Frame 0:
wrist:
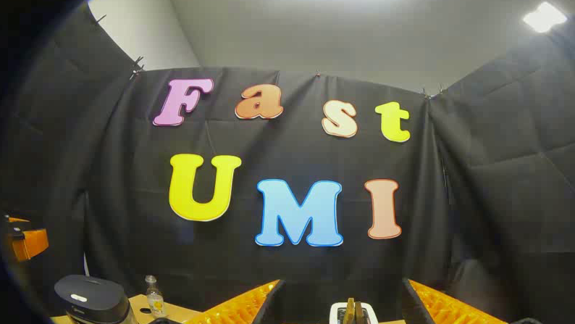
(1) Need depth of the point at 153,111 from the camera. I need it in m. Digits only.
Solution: 1.164
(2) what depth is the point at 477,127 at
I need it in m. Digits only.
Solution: 0.803
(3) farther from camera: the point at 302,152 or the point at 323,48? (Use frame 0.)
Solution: point at 323,48
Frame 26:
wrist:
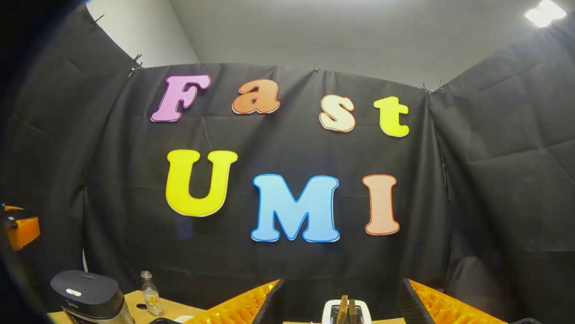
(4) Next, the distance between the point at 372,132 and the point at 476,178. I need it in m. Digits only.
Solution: 0.580
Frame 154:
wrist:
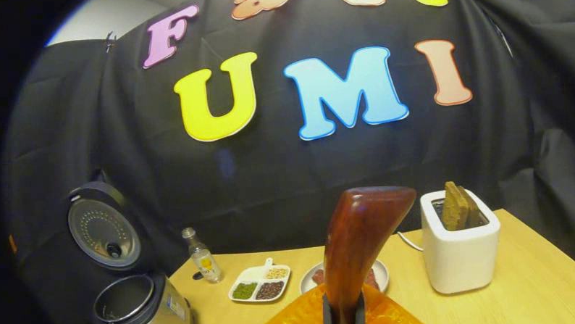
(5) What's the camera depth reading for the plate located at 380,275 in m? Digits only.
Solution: 0.438
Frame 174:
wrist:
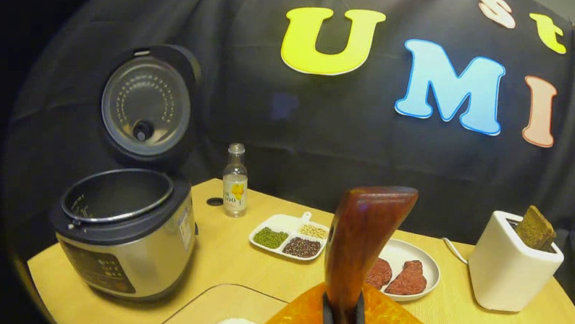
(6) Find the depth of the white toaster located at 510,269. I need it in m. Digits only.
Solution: 0.206
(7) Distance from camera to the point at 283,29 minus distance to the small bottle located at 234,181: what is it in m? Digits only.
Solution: 0.144
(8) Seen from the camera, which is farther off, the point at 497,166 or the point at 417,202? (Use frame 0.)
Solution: point at 417,202
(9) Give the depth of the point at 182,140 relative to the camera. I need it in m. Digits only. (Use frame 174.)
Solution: 0.385
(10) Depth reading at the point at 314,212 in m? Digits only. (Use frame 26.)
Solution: 0.963
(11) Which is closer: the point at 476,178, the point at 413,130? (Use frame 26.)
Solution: point at 476,178
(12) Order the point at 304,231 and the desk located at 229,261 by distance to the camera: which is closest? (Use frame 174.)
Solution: desk located at 229,261
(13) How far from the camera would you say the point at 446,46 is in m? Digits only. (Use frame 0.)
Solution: 1.921
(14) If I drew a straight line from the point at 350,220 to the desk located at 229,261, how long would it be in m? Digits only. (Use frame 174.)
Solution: 0.411
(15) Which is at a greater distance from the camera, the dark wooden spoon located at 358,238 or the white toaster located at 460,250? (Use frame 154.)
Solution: white toaster
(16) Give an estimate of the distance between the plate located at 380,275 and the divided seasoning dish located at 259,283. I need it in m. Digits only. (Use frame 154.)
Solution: 0.320
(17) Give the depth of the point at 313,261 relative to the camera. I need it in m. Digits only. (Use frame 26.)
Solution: 0.883
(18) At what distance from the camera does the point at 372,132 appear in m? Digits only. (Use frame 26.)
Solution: 1.130
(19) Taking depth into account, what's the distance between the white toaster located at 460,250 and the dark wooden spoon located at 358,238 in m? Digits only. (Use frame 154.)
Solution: 0.330
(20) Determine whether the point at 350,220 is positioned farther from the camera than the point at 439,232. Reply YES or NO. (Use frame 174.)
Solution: NO.
